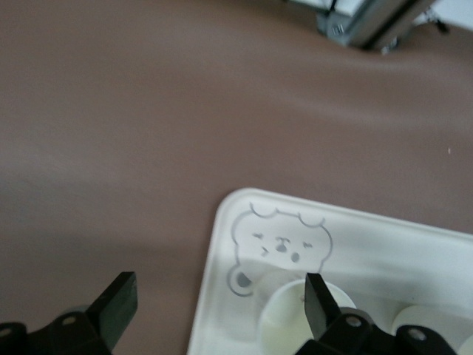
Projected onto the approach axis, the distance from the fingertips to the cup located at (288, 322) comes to 3 centimeters.
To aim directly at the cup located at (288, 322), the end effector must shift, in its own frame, down.
